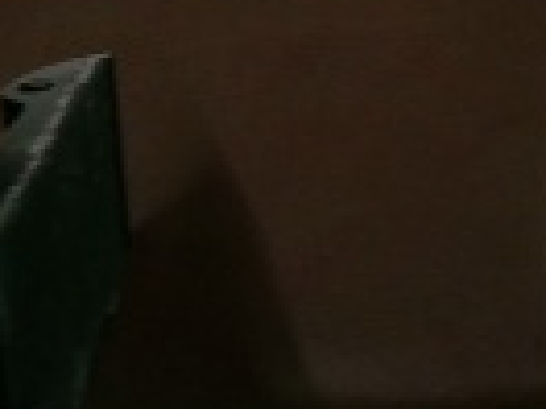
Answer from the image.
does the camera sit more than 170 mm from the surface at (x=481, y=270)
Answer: No
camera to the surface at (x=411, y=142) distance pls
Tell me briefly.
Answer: Roughly 97 mm.
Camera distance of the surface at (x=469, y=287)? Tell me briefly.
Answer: 88 mm from the camera.
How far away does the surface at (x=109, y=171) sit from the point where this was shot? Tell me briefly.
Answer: About 94 mm from the camera.
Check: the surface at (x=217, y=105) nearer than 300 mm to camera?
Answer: Yes
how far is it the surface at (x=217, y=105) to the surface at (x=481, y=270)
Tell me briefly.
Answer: About 39 mm apart.
